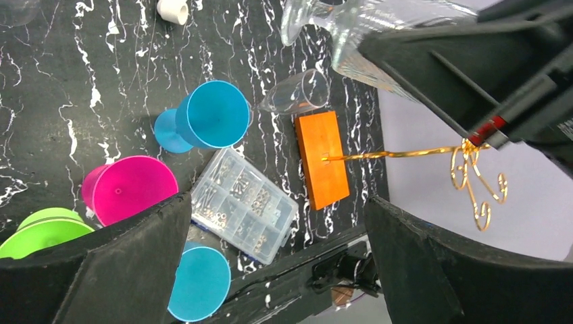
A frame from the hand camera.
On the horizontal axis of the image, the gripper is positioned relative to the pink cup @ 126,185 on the right.
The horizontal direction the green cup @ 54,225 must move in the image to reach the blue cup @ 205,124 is right.
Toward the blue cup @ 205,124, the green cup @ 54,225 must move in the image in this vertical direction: up.
